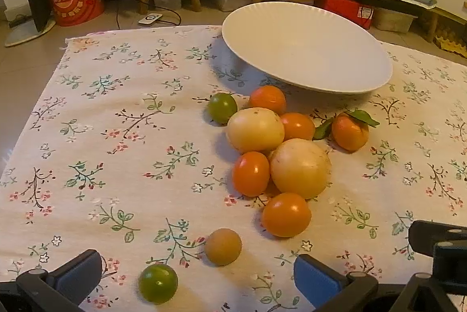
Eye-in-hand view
Cropping away the upper part of the picture bit by bit, which of the green lime or the small brown fruit at (x=222, y=246) is the last to remain? Answer: the small brown fruit
If the gripper ignored the item closer to the image's top edge, which of the small brown fruit at (x=222, y=246) or the leafed tangerine at (x=350, y=132) would it pick? Answer: the small brown fruit
If the small brown fruit at (x=222, y=246) were knocked directly away from the leafed tangerine at (x=350, y=132), would it slide toward the right or left edge of the picture? Answer: left
If the robot grabbed at the view's centre and missed the wide white plate at (x=306, y=51), which way should the next attempt move, right or left? Answer: right
Turning the photo upside down by flipping it top to bottom, on which side would the wide white plate at (x=306, y=51) appear, right or left? Answer: right
